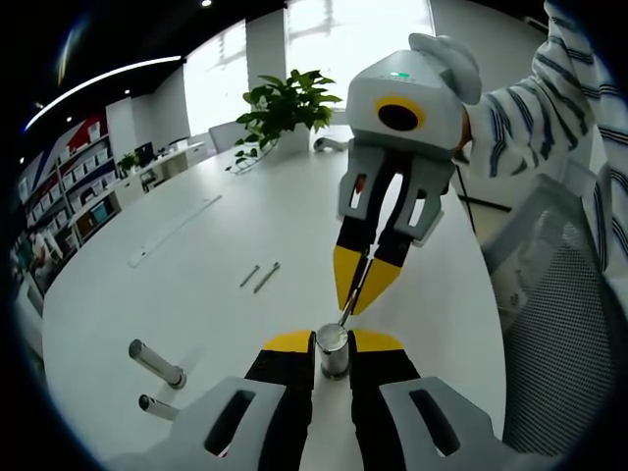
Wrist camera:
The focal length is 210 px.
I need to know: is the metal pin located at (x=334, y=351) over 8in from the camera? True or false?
false
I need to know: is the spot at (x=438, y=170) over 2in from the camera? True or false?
true
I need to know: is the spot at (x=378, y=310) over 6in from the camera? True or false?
true
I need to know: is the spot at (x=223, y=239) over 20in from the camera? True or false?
false
